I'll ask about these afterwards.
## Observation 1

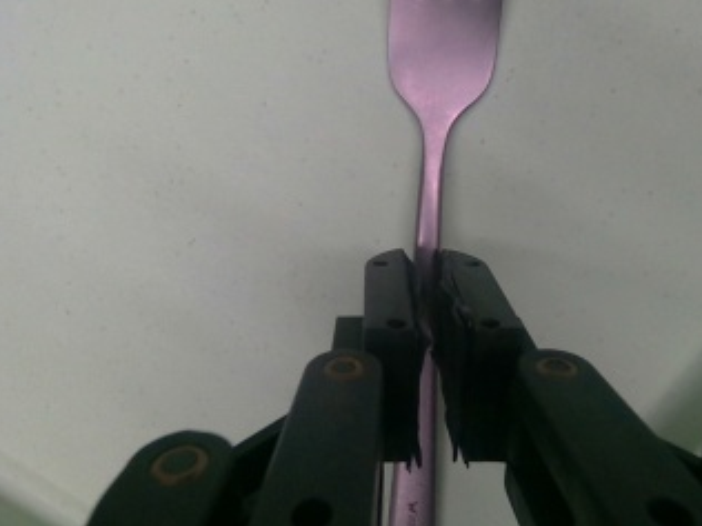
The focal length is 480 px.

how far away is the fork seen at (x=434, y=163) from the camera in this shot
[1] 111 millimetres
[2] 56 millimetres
1
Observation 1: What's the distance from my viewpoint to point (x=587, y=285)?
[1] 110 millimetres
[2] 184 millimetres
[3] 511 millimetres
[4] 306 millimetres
1
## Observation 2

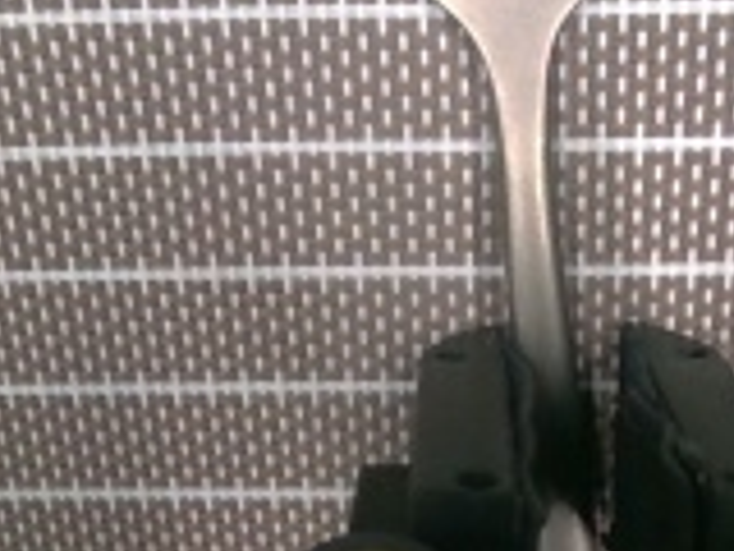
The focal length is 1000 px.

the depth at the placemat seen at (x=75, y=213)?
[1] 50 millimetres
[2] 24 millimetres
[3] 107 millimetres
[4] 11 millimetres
3
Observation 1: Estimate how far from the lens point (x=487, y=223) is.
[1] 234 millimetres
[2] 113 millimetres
2
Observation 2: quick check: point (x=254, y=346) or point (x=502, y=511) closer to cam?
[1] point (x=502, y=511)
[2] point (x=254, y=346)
1
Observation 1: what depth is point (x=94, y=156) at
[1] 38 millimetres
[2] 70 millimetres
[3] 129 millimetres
3
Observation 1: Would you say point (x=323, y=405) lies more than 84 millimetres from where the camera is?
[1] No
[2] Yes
1
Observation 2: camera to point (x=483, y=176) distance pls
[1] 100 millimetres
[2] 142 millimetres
1
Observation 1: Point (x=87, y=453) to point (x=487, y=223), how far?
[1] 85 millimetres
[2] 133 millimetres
2
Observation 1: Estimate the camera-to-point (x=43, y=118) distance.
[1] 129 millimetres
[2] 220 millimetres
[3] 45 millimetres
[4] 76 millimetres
1
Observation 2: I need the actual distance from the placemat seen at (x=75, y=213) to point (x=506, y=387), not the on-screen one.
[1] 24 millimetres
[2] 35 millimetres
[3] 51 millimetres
3
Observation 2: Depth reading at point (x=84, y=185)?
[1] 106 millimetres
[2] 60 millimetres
1
